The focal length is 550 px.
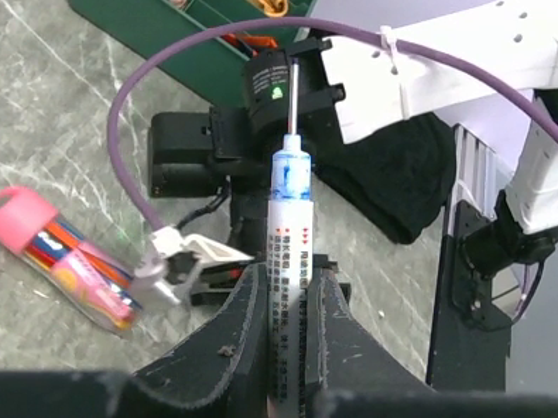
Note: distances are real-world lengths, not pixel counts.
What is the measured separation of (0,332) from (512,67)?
405 mm

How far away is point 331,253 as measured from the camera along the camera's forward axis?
610 mm

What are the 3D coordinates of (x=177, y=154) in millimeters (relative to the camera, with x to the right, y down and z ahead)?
(-74, -40, 416)

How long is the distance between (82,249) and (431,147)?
52.9 cm

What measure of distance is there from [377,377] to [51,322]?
0.390 m

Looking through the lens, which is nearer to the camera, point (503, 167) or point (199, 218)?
point (199, 218)

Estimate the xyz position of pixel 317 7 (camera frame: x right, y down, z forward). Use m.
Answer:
(0.061, -0.316, 0.867)

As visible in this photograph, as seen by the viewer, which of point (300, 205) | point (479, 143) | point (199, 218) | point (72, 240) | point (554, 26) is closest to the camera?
point (300, 205)

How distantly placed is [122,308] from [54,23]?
1.052ft

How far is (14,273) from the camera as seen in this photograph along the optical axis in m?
0.422

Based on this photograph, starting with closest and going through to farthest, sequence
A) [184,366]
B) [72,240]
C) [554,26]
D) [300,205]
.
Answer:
[184,366], [300,205], [554,26], [72,240]

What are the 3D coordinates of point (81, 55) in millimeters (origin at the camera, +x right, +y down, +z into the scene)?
(-196, -152, 564)

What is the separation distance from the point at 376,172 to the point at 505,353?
0.932 ft

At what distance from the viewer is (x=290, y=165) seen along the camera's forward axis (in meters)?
0.131

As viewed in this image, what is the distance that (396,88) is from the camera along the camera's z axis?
382 millimetres

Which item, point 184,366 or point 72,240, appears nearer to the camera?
point 184,366

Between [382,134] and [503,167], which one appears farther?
[503,167]

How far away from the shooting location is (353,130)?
0.396 metres

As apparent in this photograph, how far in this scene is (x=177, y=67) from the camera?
601mm

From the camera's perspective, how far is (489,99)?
0.897 meters

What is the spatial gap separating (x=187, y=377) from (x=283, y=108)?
1.037 ft

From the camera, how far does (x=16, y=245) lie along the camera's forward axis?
403 mm

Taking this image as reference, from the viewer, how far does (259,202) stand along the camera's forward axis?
0.444 m
